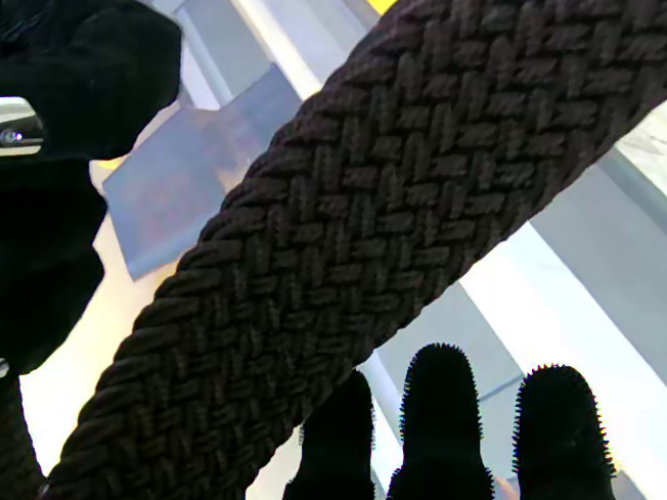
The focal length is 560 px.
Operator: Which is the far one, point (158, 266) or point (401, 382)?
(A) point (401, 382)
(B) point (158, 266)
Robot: (B) point (158, 266)
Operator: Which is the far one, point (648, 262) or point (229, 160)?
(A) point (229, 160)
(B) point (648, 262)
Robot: (A) point (229, 160)
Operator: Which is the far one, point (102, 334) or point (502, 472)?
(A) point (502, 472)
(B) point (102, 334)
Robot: (B) point (102, 334)
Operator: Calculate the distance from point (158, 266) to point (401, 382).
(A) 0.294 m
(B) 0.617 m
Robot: (A) 0.294 m
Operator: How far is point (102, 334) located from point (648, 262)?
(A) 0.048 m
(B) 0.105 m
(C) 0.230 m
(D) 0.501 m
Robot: (D) 0.501 m
